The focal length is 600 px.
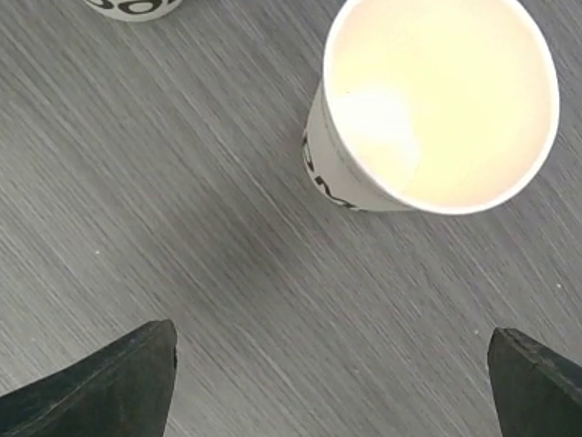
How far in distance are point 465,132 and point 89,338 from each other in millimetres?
198

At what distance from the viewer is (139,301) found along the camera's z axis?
0.952 feet

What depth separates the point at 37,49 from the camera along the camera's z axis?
0.965 feet

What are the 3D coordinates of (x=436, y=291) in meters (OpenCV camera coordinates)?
(0.078, 0.039, 0.316)

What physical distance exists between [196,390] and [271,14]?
0.630 feet

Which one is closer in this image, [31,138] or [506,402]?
[506,402]

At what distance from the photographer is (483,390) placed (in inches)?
12.40

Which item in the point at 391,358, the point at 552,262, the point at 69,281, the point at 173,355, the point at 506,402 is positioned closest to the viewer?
the point at 506,402

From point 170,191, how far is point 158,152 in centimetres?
2.0

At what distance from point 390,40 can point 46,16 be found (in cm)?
16.2

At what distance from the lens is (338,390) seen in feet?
0.990

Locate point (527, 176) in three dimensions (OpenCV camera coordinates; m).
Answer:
(0.085, -0.015, 0.211)

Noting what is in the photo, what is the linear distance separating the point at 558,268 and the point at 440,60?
0.485ft

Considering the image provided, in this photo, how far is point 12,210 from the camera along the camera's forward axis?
0.285m

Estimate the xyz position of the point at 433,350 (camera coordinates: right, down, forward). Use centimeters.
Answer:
(7.6, 7.1, 31.2)

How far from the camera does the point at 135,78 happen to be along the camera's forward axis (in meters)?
0.300

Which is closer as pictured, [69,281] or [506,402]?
[506,402]

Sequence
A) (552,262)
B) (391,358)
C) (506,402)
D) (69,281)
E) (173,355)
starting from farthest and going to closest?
(552,262)
(391,358)
(69,281)
(173,355)
(506,402)

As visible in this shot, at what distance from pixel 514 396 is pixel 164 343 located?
0.081 metres

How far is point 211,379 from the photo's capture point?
29.2cm

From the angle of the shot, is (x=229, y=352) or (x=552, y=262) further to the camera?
(x=552, y=262)

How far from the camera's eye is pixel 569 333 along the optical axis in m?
0.326

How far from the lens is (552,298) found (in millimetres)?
327
